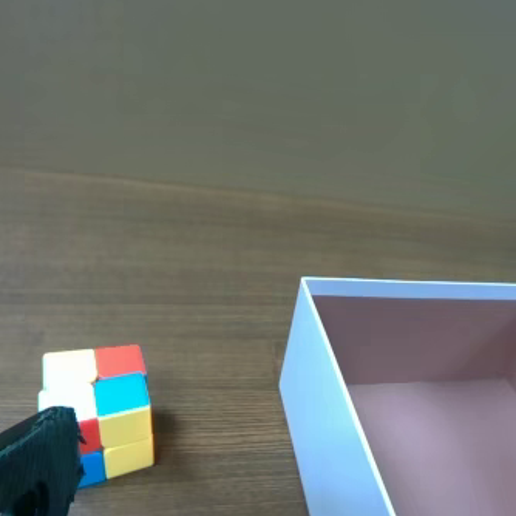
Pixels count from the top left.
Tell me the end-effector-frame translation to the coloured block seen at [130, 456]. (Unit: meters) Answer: left: 0.100 m, down: 0.137 m and forward: 0.116 m
